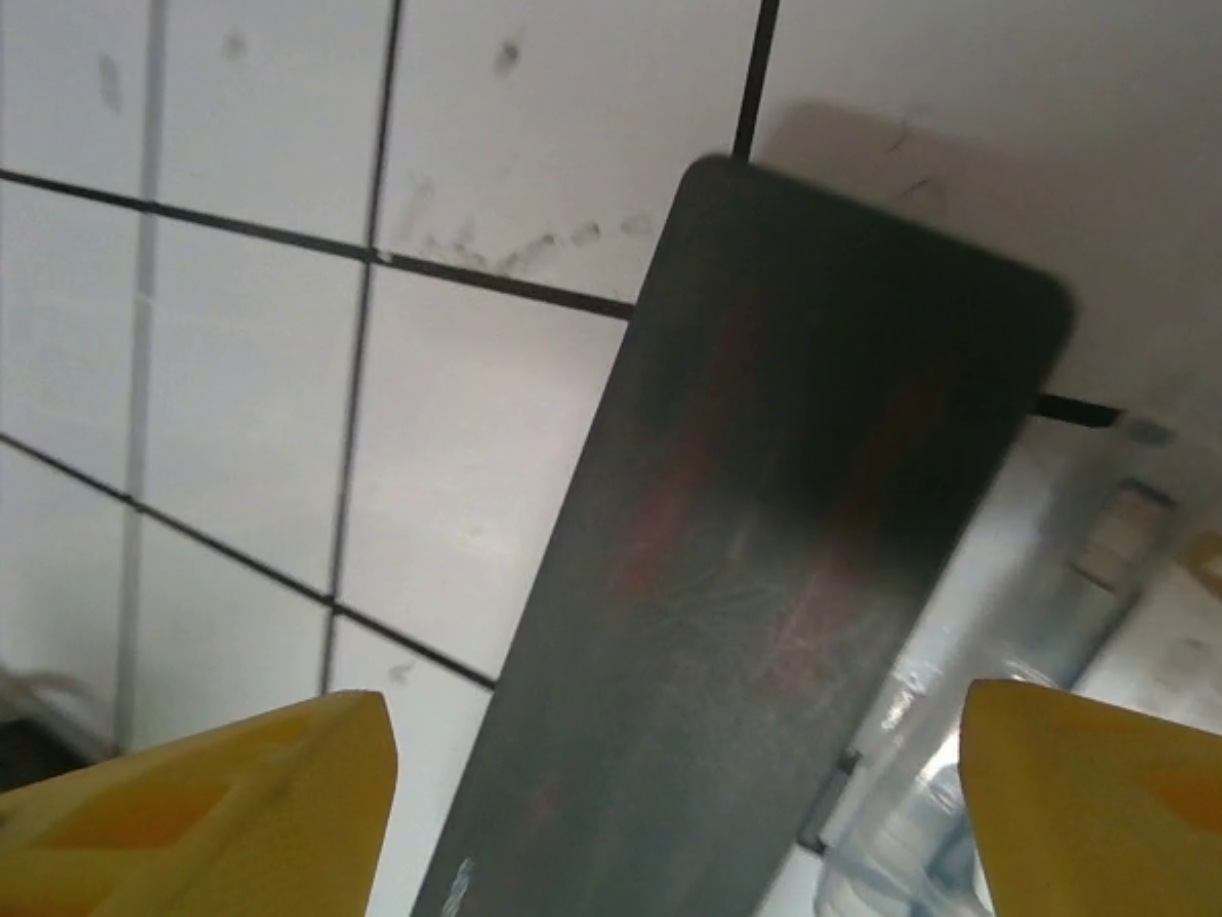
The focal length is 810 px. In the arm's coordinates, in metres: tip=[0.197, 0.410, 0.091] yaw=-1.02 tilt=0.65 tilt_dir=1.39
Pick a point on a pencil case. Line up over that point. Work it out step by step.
Pencil case: pixel (780, 589)
Going straight down, the gripper lands at: (835, 608)
Offset right in the picture: about -0.011 m
Offset up in the picture: about 0.002 m
Picture right, in the arm's axes = (cos(yaw), sin(yaw)) = (cos(-1.02), sin(-1.02)) = (0.523, -0.852)
Picture up, in the arm's axes = (-sin(yaw), cos(yaw)) = (0.852, 0.523)
Move = offset right * picture right + offset up * picture up = -0.011 * (0.523, -0.852) + 0.002 * (0.852, 0.523) = (-0.004, 0.010) m
New position = tip + move = (0.197, 0.410) + (-0.004, 0.010) = (0.193, 0.420) m
Length of the move = sqrt((-0.004)^2 + 0.010^2) = 0.011 m
Lined up before moving (within 0.02 m)? 0.011 < 0.02, so yes
